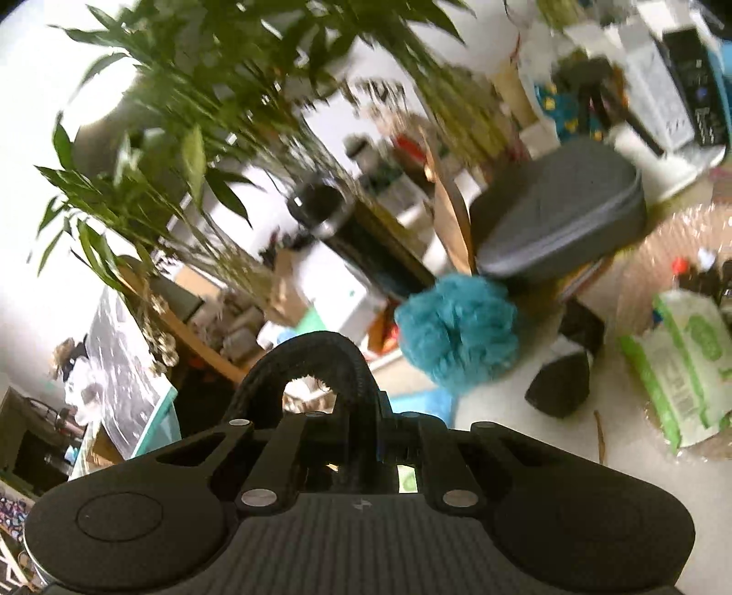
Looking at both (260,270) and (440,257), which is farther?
(260,270)

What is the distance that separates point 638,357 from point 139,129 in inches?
24.88

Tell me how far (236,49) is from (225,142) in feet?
0.441

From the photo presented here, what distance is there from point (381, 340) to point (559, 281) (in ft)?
0.834

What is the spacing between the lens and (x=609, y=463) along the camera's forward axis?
0.678 ft

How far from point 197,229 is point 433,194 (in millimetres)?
490

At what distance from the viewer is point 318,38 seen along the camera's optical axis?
305 mm

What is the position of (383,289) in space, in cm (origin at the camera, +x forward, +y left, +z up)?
(41.5, -2.7, 3.6)

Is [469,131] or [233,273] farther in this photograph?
[233,273]

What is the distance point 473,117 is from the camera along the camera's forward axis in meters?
0.396

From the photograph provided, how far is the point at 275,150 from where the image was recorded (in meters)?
0.405

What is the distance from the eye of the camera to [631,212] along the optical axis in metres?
0.231

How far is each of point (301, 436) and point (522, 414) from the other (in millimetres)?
279

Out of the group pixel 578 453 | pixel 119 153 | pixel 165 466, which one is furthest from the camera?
pixel 119 153

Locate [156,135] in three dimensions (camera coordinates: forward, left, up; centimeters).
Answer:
(35.8, 28.0, 24.9)

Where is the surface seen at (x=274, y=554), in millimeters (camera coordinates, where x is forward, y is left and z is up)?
(42, 13, -36)

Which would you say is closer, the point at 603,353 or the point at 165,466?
the point at 165,466

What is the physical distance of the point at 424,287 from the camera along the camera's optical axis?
414mm

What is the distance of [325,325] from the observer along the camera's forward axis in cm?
46.5

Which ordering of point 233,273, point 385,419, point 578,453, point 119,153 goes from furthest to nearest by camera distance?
point 233,273, point 119,153, point 578,453, point 385,419

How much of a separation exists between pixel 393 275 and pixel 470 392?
158mm

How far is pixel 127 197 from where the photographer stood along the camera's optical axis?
400mm

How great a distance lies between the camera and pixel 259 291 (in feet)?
2.090
